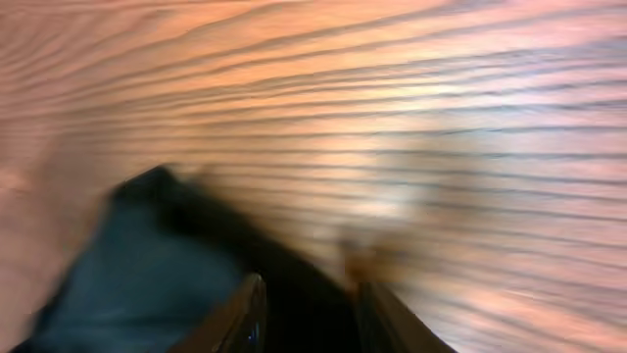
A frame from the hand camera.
What's the distance from my viewpoint to pixel (233, 299)? Tell me briefly. 7.5 cm.
Let me know the depth of pixel (185, 248). Answer in a sentence. I'd estimate 18.3 cm.
Does the gap between the lens and pixel (389, 181) exceed 9.5 cm? yes
I want to know how far pixel (357, 144) is from the camera. Tell me briefly. Around 15.1 cm.
What distance separates pixel (389, 137) from the camera? Tell me briefly. 14.5 cm or so.
Looking at this photo, what's the depth of pixel (379, 205)? Tell me briefly. Close to 14.7 cm.
